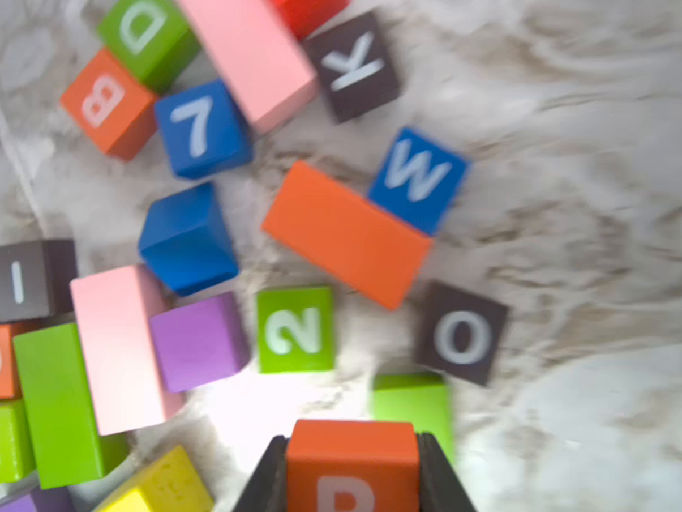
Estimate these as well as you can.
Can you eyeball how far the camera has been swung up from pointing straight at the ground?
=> 7°
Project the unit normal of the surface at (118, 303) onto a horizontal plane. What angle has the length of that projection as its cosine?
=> 89°
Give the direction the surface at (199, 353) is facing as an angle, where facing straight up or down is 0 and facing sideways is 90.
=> 1°
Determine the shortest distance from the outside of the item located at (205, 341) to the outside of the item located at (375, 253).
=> 1in
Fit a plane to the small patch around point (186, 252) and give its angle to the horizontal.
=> 40°
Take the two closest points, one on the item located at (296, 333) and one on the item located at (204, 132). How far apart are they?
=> 2in
